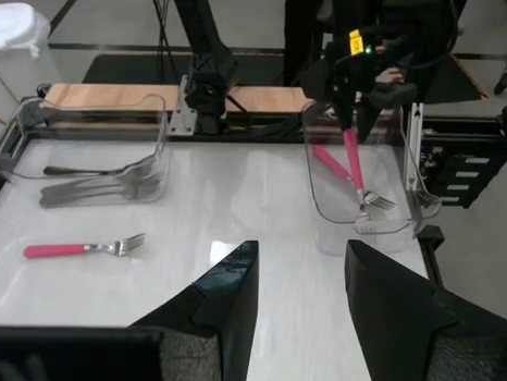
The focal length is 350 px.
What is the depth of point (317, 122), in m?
0.671
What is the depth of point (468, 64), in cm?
243.6
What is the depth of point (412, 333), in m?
0.065
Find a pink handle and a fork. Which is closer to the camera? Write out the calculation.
Pink handle: at (321, 152), depth ≈ 66.8 cm
Fork: at (125, 245), depth ≈ 54.6 cm
Depths: 54.6 < 66.8
Answer: fork
